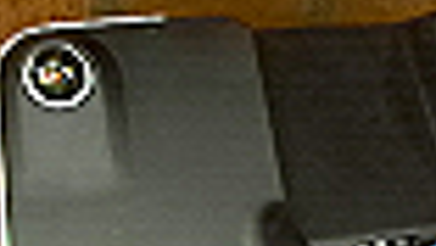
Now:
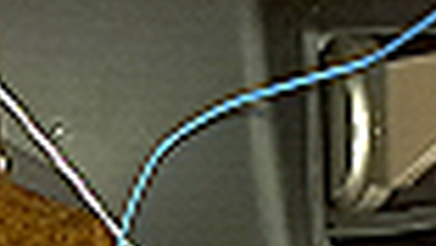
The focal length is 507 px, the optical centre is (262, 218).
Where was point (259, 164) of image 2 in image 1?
out of view
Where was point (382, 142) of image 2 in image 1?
out of view
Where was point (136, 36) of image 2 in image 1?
out of view
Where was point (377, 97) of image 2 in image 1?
out of view
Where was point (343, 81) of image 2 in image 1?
out of view
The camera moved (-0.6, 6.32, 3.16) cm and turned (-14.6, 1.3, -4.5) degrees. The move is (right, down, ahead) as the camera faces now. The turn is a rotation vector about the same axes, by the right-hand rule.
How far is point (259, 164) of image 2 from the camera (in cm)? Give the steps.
Match in image 1: out of view, so can't triangulate
Depth by eye ≈ 37.9 cm
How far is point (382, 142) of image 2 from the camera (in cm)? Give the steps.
Match in image 1: out of view, so can't triangulate
Depth by eye ≈ 30.6 cm
